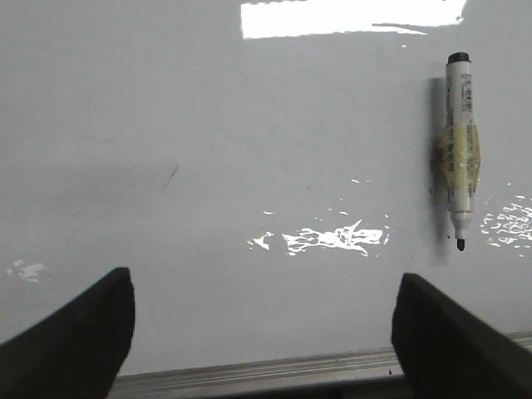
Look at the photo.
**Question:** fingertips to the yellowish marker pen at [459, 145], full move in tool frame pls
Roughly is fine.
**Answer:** 128 millimeters right, then 0 millimeters up, then 161 millimeters forward

